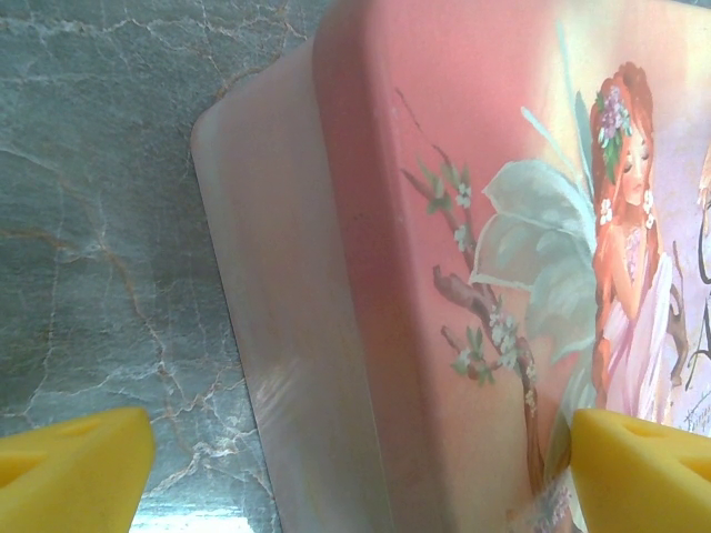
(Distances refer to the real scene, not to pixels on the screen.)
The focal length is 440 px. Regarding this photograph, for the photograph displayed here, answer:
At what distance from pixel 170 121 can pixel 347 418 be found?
91mm

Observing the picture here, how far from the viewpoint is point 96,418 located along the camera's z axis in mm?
84

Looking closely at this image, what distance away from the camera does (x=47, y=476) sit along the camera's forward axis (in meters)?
0.064

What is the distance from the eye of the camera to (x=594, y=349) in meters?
0.089

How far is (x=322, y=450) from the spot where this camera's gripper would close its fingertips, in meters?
0.009

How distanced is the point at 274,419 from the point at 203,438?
30 mm

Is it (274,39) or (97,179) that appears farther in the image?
(274,39)

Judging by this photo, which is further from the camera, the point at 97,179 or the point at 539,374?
the point at 97,179

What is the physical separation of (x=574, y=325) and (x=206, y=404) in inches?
3.99

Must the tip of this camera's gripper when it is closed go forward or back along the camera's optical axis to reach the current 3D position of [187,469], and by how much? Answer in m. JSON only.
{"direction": "forward", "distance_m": 0.033}

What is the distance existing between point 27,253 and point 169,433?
0.197 feet

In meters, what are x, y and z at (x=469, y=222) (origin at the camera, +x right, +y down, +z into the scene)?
(0.018, -0.007, 0.064)

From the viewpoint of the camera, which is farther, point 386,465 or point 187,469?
point 187,469

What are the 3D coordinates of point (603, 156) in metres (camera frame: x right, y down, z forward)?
(0.052, -0.023, 0.088)

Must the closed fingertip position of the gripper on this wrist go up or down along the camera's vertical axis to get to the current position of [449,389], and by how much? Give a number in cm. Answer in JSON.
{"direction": "up", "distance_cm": 1.7}

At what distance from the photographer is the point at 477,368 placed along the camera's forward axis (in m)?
0.066

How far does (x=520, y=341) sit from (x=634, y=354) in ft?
0.155

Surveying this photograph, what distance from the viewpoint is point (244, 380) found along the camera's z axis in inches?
5.17

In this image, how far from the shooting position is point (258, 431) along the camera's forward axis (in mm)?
130

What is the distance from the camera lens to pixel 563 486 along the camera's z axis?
3.46 inches

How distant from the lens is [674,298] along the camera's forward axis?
11.3 cm

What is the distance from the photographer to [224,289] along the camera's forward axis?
12.6 cm

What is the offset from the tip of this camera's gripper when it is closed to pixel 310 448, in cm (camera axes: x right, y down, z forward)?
(-1.0, 0.7, 0.8)

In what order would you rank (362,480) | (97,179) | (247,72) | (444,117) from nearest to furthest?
(444,117)
(362,480)
(97,179)
(247,72)

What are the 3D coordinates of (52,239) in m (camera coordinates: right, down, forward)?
(-0.072, -0.007, 0.104)

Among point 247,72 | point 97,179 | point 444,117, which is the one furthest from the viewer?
point 247,72

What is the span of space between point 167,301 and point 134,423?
4.0cm
